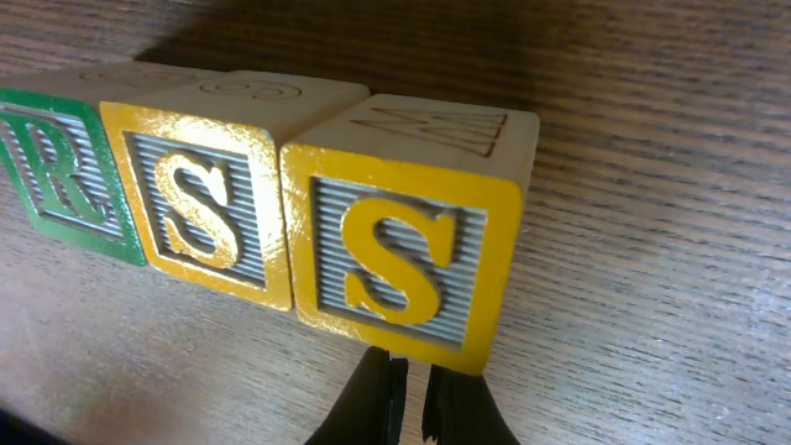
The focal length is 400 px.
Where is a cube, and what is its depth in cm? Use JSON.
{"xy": [404, 173], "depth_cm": 4.5}
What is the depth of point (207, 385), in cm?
14.8
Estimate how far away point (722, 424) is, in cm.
8.1
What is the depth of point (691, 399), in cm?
8.1
